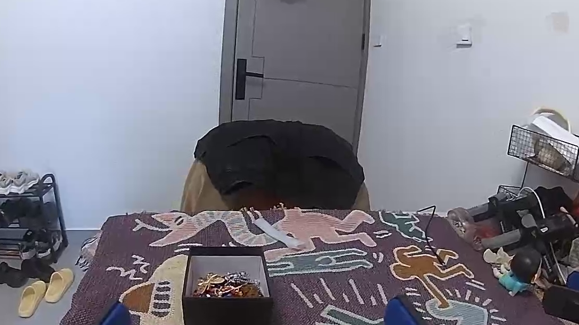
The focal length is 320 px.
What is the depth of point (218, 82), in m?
1.706
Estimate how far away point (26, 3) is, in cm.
121.8
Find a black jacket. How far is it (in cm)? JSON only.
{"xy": [279, 159], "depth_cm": 86.6}
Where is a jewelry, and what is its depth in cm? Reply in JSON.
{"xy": [227, 286], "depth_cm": 40.4}
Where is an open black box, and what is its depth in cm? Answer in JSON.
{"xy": [226, 314], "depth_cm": 35.5}
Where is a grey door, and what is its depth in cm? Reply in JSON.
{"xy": [300, 29], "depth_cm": 165.2}
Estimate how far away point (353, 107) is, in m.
1.916
